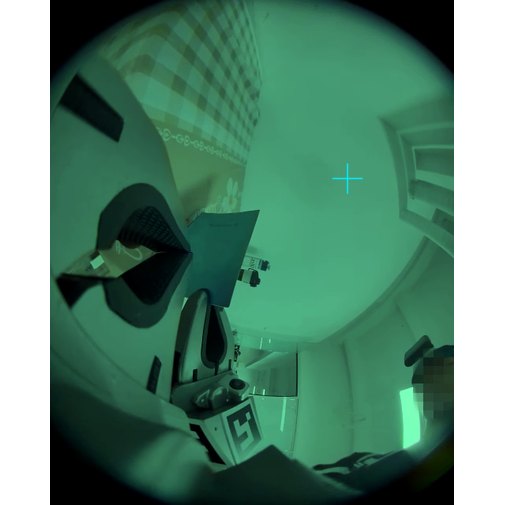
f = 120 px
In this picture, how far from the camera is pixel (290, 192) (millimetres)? The depth is 598mm.
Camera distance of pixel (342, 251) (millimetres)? It's roughly 723mm from the lens.
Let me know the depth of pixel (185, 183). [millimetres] About 196mm.
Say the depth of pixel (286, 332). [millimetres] 1524mm, roughly.
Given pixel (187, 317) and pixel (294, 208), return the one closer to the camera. The closer one is pixel (187, 317).
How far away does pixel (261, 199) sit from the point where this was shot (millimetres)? Roughly 644mm from the viewpoint.
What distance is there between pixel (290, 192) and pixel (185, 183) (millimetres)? That's roughly 564mm.
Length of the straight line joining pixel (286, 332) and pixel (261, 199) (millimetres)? They're about 1775mm apart.
